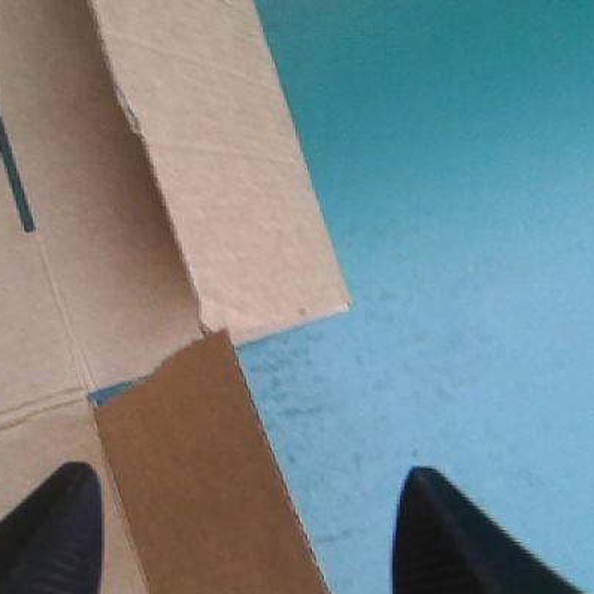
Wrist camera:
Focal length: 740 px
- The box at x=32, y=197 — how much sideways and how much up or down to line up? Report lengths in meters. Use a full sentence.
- The lateral and vertical move bringing the gripper in line with the box at x=32, y=197 is 0.073 m to the left and 0.024 m up.
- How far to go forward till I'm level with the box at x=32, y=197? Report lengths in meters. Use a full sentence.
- The along-axis distance from the fingertips to the box at x=32, y=197 works out to 0.149 m.
